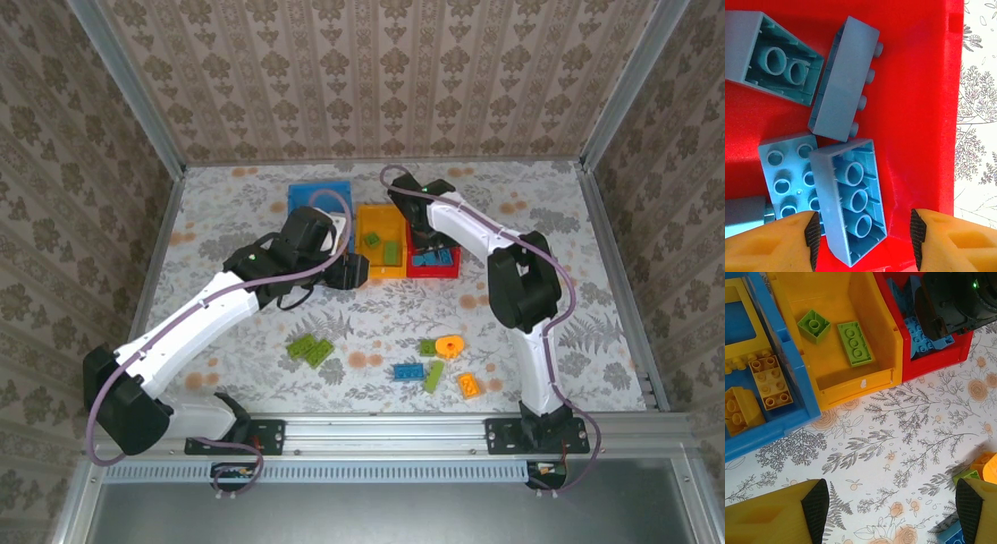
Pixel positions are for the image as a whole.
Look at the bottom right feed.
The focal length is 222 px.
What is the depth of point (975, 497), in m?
0.074
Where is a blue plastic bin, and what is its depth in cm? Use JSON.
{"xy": [755, 439], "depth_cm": 21.6}
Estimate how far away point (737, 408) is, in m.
0.237
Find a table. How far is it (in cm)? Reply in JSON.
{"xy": [931, 431], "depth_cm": 33.6}
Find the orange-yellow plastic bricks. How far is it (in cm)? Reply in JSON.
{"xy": [769, 383], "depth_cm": 26.1}
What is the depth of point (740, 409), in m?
0.239
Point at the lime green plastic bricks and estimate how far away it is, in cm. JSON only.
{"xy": [855, 342], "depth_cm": 32.0}
